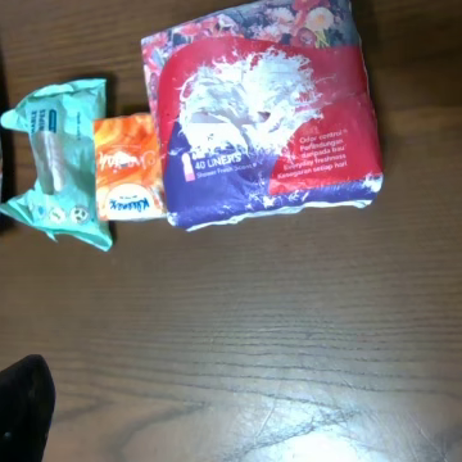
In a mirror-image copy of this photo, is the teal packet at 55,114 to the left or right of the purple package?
right

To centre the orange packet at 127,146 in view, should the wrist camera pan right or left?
left

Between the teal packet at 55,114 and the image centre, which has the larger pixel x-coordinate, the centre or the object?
the centre

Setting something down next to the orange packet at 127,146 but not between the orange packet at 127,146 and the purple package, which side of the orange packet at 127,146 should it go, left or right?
left

